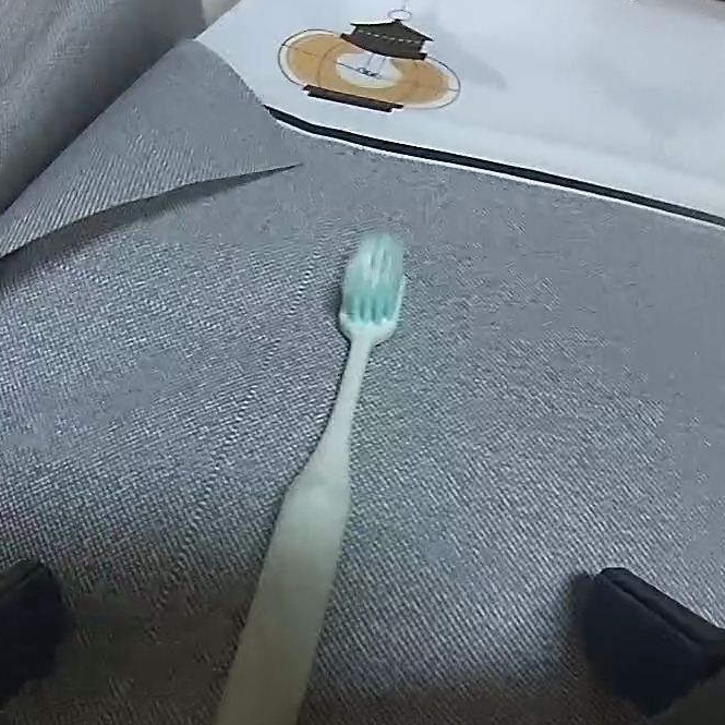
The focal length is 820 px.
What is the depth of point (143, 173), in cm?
20.6
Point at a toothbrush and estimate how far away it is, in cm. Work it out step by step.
Pixel: (324, 510)
Endpoints: (279, 509), (346, 528)
Apparent span = √((346 - 279)² + (528 - 509)²) = 70 px
Physical span ≈ 1.3 cm
Depth = focal length · physical span / apparent span = 820 · 1.3 / 70 = 15.2 cm
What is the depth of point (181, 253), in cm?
20.5
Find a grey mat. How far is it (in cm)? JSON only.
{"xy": [569, 413], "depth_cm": 18.2}
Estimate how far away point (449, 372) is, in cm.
18.8
